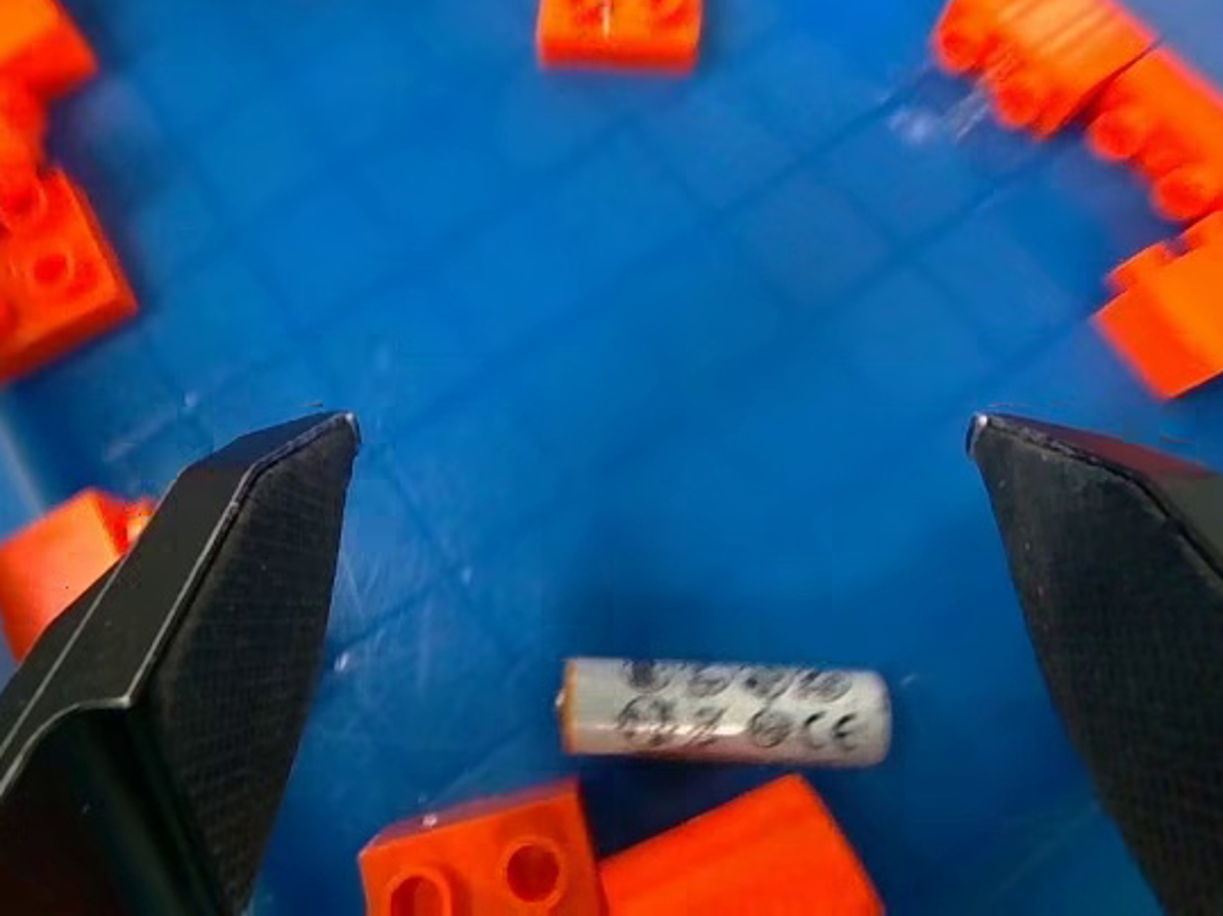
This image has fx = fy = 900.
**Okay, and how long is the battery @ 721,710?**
I'd put the battery @ 721,710 at 4.8 centimeters.

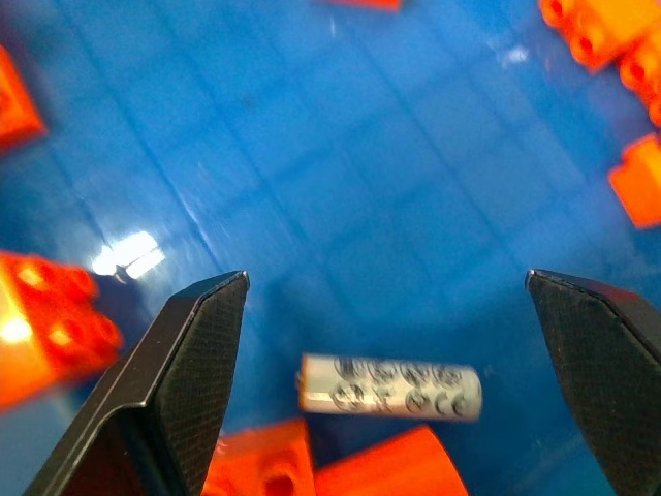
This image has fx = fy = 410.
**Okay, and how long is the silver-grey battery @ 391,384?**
I'd put the silver-grey battery @ 391,384 at 4.9 centimeters.

